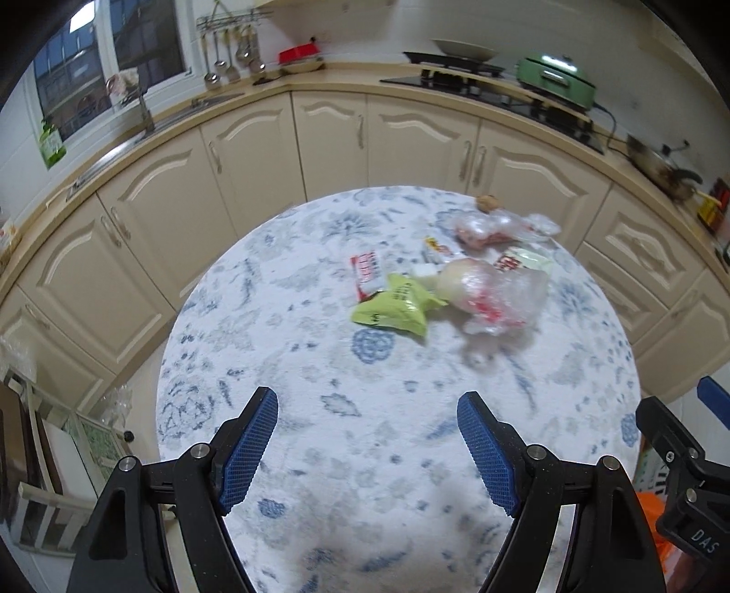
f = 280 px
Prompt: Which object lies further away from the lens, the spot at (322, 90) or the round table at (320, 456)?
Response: The spot at (322, 90).

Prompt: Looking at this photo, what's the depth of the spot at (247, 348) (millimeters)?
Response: 269 mm.

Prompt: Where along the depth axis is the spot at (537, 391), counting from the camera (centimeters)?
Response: 23 cm.

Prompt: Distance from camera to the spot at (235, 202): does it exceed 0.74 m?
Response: Yes.

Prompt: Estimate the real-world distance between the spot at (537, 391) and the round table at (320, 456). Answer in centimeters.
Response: 20 cm.

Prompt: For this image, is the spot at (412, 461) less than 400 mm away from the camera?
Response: Yes.

